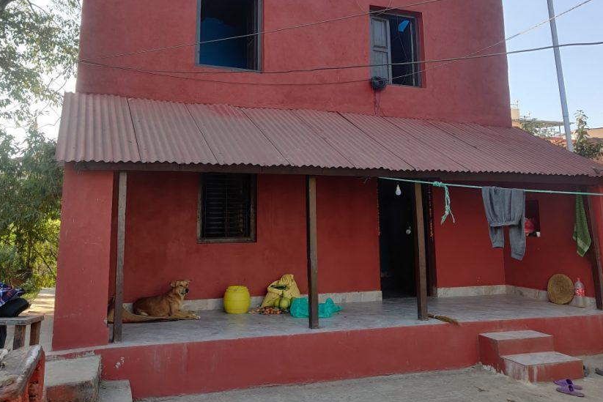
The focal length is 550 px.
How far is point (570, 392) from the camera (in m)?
6.94
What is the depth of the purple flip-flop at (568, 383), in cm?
718.8
